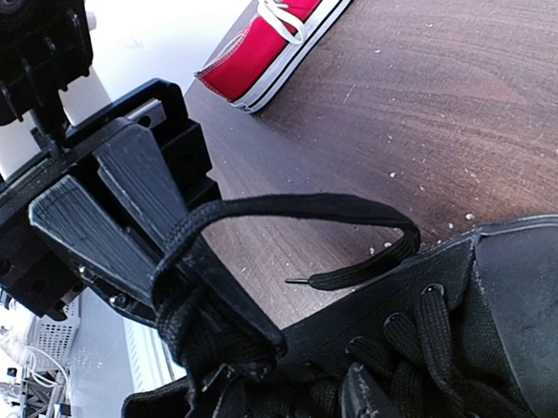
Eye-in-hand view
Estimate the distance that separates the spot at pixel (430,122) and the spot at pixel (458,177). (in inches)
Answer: 1.6 in
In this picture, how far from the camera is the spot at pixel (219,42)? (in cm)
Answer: 65.7 cm
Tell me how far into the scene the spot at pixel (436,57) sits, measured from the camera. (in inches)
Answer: 7.1 in
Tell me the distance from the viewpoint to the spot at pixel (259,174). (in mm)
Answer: 283 mm
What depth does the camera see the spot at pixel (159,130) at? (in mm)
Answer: 124 mm
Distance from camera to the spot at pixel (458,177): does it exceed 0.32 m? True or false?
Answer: false
